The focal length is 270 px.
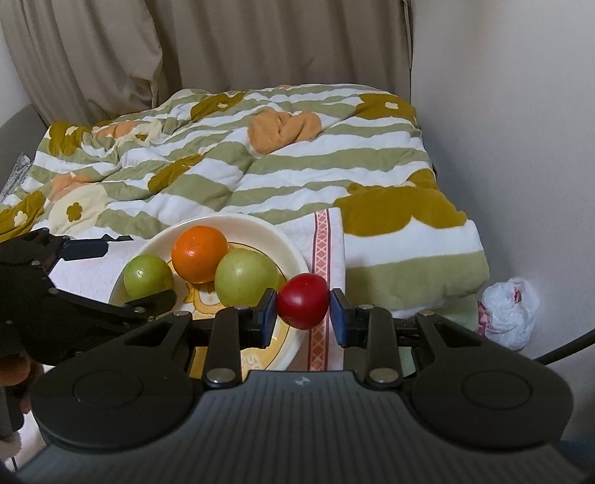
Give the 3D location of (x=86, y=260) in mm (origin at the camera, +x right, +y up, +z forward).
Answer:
(-305, -45, 307)

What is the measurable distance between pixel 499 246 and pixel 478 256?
318 millimetres

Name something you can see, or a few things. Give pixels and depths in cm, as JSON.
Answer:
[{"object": "crumpled plastic bag", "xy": [510, 312], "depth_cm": 44.0}, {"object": "rumpled striped flowered quilt", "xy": [242, 156], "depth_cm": 71.3}, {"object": "red tomato", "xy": [303, 299], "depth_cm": 13.1}]

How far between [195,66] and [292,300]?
1371 millimetres

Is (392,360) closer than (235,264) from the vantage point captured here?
Yes

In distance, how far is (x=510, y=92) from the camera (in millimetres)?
427

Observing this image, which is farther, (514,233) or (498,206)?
(498,206)

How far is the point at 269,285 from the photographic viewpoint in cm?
21.5

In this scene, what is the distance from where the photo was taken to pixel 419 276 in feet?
1.219

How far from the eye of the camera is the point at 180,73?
3.668 feet

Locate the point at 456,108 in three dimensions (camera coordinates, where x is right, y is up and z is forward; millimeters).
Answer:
(478, 371, 703)

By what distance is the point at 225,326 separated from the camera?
85mm

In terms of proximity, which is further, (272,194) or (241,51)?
(241,51)

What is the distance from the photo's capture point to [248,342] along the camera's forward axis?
0.324ft

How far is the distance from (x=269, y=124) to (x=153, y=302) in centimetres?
70.3

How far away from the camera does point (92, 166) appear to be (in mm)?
810

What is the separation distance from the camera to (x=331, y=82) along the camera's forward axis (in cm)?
121.1

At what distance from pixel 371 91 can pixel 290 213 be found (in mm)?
742
